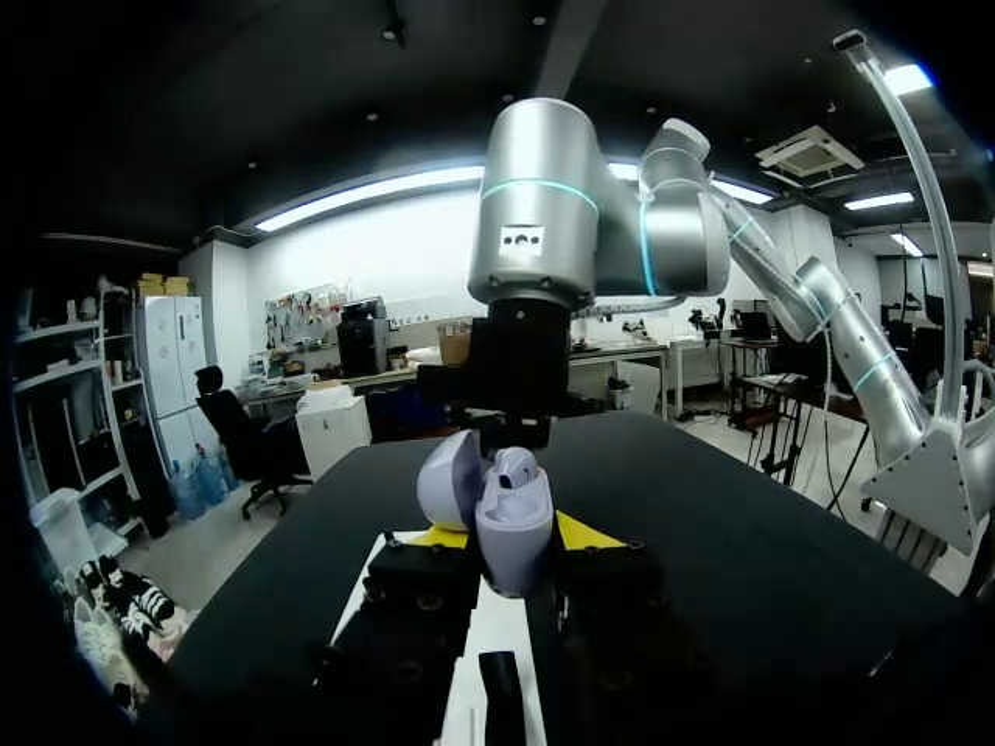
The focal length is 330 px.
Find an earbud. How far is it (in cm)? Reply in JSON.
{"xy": [516, 467], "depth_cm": 10.8}
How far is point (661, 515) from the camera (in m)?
0.333
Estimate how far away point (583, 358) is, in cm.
225.8
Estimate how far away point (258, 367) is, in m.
2.724
